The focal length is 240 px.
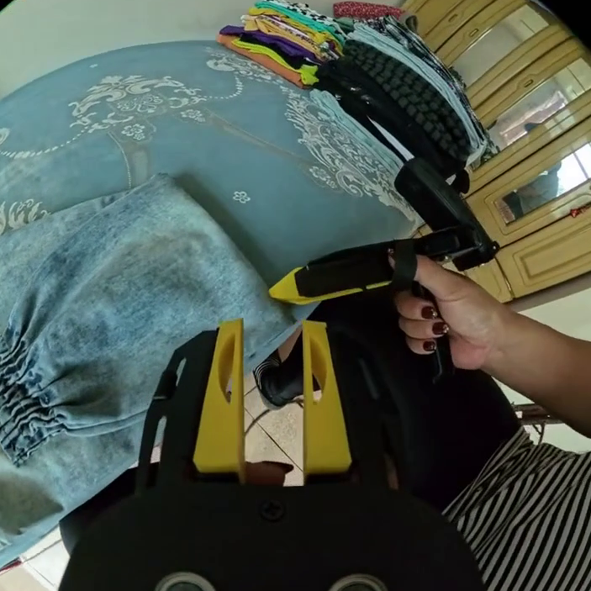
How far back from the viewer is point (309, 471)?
0.183ft

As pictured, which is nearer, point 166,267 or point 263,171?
point 166,267

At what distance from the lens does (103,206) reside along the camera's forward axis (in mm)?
224

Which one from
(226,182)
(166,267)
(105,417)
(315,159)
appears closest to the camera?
(105,417)

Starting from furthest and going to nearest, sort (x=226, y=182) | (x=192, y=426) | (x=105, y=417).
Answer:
(x=226, y=182), (x=105, y=417), (x=192, y=426)

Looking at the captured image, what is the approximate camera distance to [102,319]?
6.89 inches

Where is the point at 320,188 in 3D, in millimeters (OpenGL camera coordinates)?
(46, 188, -400)

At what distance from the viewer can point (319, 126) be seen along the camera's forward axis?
504mm

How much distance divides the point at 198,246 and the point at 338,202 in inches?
10.56

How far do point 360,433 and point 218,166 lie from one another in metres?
0.387

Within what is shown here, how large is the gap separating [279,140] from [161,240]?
0.330 metres

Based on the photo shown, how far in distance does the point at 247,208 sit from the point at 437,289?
26.0cm

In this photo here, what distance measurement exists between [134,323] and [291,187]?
0.305 metres

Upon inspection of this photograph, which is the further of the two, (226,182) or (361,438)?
(226,182)

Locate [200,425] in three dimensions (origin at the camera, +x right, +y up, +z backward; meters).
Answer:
(-0.031, -0.042, -0.065)

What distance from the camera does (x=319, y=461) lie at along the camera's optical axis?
0.191 feet

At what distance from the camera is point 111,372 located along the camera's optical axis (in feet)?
0.559

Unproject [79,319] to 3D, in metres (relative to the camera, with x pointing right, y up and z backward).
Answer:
(-0.202, -0.015, -0.164)

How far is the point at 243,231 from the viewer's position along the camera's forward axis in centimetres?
30.2

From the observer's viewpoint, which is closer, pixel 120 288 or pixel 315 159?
pixel 120 288

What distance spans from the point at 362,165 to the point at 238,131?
0.915 feet

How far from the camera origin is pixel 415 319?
191 millimetres

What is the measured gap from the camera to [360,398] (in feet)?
0.260
